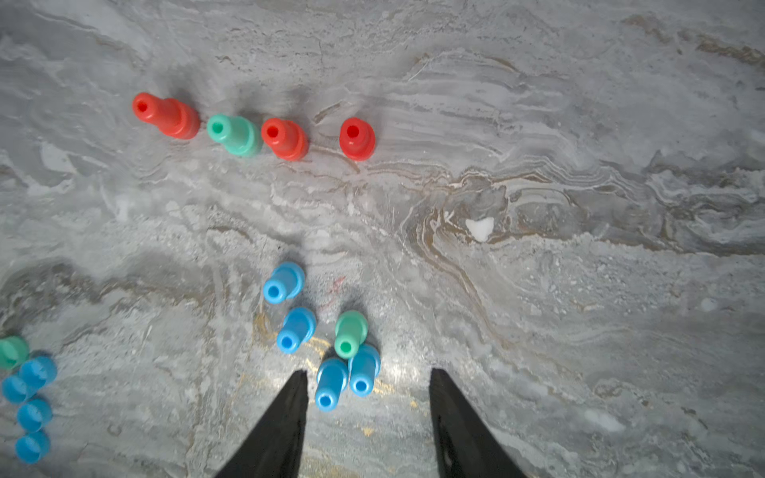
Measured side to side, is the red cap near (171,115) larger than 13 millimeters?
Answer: Yes.
